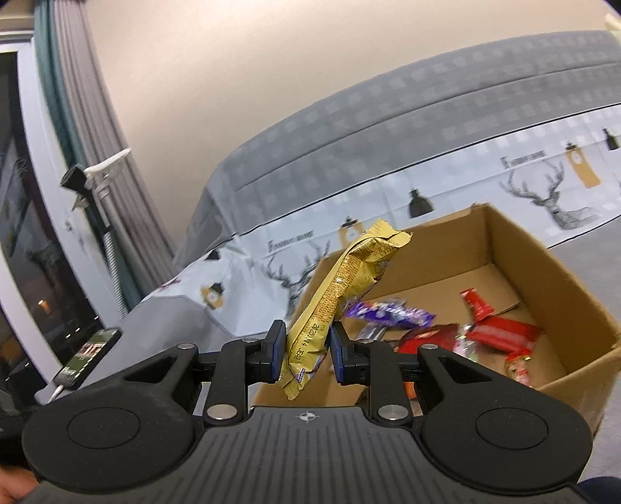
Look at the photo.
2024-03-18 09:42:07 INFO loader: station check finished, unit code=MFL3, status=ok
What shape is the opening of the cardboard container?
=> Roughly rectangular
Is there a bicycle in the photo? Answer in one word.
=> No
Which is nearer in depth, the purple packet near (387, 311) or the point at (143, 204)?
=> the purple packet near (387, 311)
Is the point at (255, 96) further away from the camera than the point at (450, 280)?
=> yes
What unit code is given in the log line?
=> The unit code in the log line is MFL3.
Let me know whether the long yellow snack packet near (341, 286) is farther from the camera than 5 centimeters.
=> yes
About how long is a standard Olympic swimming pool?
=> A standard Olympic swimming pool is 50 metres long.
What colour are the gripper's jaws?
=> Black
